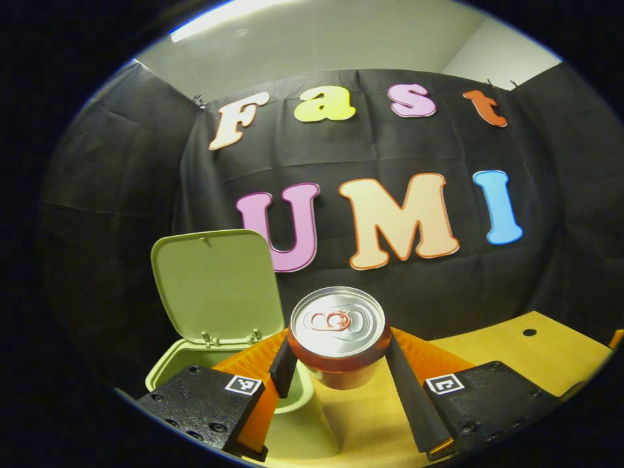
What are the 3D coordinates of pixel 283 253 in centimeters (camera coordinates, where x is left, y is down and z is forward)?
(9.3, 7.0, 65.2)

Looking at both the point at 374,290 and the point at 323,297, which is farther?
the point at 374,290

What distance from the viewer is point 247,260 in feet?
0.955

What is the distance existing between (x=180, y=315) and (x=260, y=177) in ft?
1.772

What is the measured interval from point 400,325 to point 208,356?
55.9 cm

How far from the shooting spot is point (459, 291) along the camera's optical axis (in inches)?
19.93

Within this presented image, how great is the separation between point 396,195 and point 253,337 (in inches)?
21.45

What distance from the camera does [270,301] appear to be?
29.8 centimetres

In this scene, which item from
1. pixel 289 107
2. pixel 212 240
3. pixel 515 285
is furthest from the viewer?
pixel 289 107

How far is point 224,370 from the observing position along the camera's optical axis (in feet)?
0.248

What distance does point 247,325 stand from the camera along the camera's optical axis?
0.953 ft

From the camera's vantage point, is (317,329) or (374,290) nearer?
(317,329)

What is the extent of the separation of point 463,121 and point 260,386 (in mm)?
879

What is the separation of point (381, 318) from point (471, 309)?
0.671m

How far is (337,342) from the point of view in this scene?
0.096m

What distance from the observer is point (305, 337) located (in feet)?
0.335

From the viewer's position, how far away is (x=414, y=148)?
21.73 inches

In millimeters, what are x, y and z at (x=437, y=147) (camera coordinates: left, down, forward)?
(-392, -328, 527)

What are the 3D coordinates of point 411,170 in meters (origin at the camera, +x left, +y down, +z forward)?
(-0.296, -0.224, 0.552)

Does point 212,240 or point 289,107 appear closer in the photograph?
point 212,240

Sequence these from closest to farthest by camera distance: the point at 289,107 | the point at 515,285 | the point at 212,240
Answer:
1. the point at 212,240
2. the point at 515,285
3. the point at 289,107

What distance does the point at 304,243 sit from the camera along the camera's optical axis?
633 mm

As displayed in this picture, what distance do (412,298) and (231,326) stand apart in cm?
51.3
